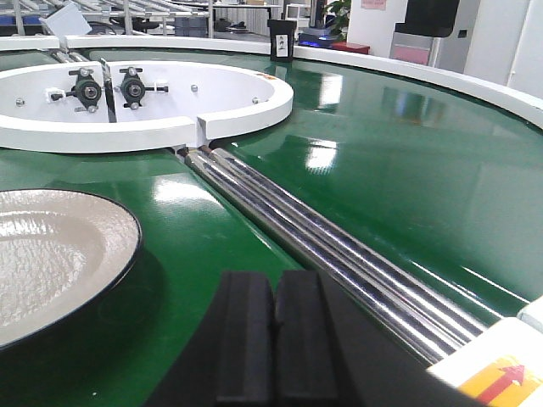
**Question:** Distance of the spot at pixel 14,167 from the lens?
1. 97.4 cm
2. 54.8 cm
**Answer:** 2. 54.8 cm

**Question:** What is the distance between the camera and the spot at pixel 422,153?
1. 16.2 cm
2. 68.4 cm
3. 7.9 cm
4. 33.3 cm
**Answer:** 2. 68.4 cm

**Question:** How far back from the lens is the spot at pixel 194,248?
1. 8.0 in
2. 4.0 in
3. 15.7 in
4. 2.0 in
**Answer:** 3. 15.7 in

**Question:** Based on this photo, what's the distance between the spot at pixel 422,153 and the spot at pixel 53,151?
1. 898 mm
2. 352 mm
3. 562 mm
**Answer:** 3. 562 mm

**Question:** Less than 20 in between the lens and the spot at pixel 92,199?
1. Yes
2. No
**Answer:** 1. Yes

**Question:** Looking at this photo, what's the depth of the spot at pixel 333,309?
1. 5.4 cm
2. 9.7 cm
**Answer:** 2. 9.7 cm

